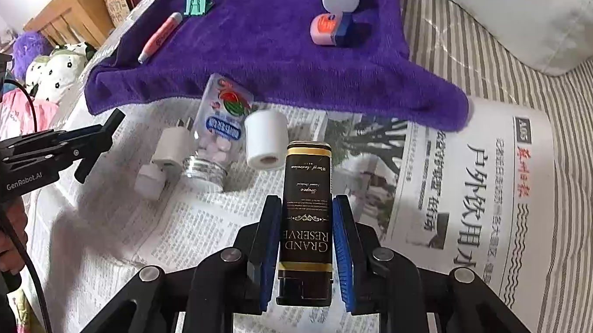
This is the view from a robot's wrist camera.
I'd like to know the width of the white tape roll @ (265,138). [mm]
Around 27 millimeters across.
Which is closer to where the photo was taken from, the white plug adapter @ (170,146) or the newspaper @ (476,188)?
The newspaper, I think.
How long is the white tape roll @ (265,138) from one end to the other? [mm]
around 39 millimeters
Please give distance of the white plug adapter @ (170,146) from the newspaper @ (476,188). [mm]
Best guess: 213 millimeters.
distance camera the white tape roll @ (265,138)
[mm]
It's about 165 millimeters away.
